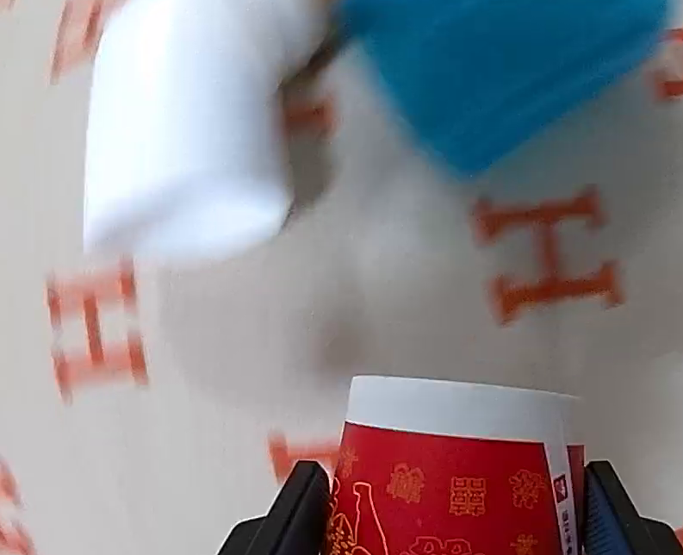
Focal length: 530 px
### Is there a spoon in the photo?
No, there isn't.

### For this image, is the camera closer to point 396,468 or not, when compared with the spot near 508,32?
yep

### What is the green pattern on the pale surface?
The pattern on the pale surface is orange-red rather than green, and it looks like letter H shapes.

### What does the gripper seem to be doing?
Picking up or moving a paper cup

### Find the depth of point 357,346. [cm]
17.5 centimetres

